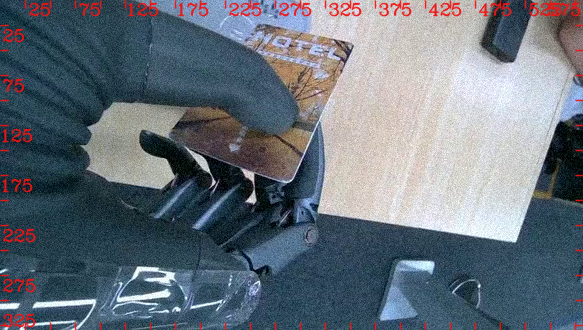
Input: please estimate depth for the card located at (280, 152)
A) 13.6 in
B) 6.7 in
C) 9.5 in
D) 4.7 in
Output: D
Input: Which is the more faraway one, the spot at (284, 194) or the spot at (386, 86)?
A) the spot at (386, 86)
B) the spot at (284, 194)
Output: A
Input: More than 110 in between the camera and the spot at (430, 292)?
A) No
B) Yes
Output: A
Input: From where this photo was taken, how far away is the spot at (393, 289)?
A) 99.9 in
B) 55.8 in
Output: B
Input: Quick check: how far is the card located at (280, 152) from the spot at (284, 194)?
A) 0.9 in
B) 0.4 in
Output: A
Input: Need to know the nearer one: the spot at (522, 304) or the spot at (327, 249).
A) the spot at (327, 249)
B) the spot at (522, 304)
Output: A
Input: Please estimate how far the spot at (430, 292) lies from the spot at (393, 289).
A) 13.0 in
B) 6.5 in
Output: B
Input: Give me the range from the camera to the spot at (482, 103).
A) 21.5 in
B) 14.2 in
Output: B
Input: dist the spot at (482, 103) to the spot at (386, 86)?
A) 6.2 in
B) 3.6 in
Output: A
